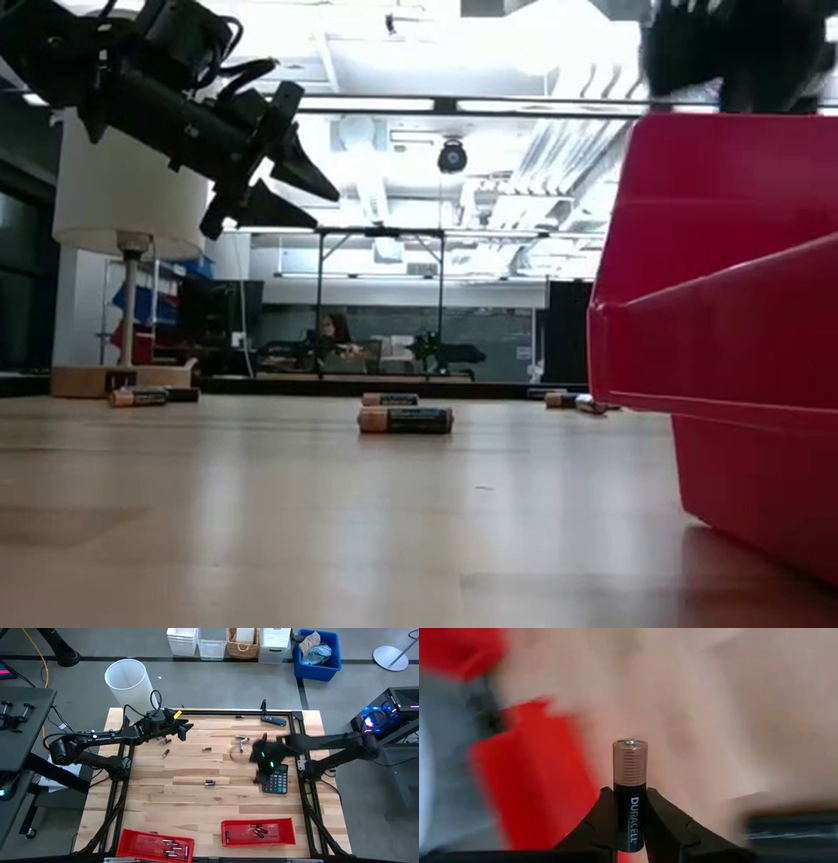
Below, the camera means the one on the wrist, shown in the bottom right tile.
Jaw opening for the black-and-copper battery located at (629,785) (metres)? approximately 0.012 m
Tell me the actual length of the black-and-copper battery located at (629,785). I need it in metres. approximately 0.045 m
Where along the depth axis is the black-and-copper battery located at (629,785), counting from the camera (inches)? approximately 3.6 in
